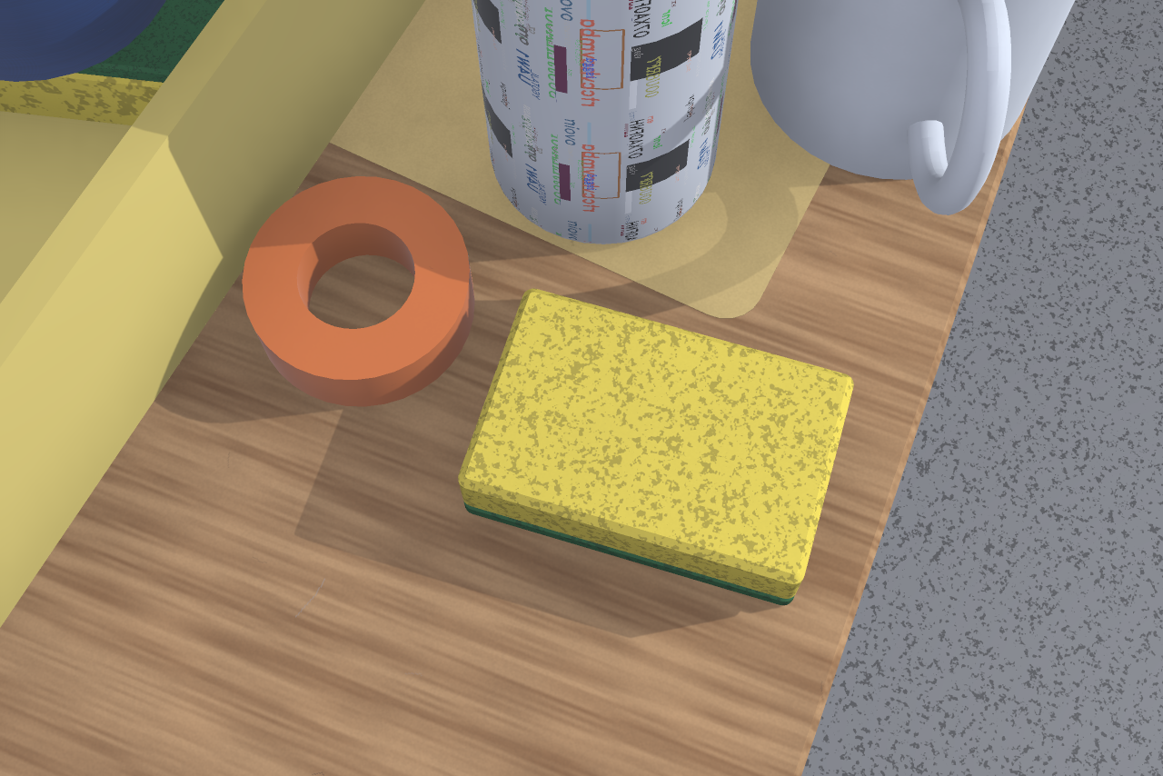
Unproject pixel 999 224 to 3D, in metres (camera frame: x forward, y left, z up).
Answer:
(1.359, -0.381, 0.148)

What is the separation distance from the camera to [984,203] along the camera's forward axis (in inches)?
17.03

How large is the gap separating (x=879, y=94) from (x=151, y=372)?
20.9 centimetres

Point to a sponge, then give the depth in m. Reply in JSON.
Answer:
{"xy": [657, 445], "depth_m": 0.379}

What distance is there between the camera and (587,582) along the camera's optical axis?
15.38 inches

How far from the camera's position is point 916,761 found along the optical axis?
1178 millimetres

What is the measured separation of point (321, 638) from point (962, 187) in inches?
7.80

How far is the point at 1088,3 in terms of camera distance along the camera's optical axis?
4.758ft

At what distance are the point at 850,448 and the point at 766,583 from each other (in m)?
0.052

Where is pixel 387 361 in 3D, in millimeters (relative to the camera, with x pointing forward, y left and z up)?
(394, 51, 7)

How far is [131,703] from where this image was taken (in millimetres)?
380

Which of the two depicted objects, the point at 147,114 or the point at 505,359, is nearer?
the point at 147,114

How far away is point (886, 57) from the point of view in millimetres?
384

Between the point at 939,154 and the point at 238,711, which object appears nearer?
the point at 238,711

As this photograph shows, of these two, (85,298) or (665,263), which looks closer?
(85,298)

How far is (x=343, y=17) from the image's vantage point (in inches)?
16.31

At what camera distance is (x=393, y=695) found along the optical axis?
380 mm

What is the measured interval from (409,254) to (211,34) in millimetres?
80
